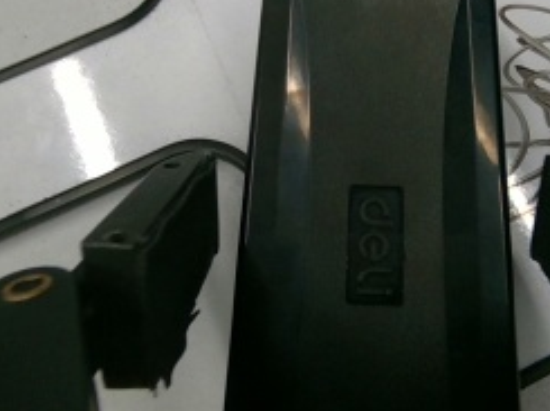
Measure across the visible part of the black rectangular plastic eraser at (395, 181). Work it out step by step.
Actual size ≈ 4.8 cm
Edge pixels: (245, 181), (503, 181)
Apparent size = 503 − 245 = 258 px
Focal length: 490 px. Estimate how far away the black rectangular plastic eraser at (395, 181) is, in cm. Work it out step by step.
Depth = focal length × actual size ÷ apparent size = 490 × 4.8 ÷ 258 = 9.1 cm
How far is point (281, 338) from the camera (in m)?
0.083
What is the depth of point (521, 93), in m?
0.126
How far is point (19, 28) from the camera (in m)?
0.137
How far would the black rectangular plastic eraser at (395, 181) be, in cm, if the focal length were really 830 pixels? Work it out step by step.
Depth = focal length × actual size ÷ apparent size = 830 × 4.8 ÷ 258 = 15.4 cm
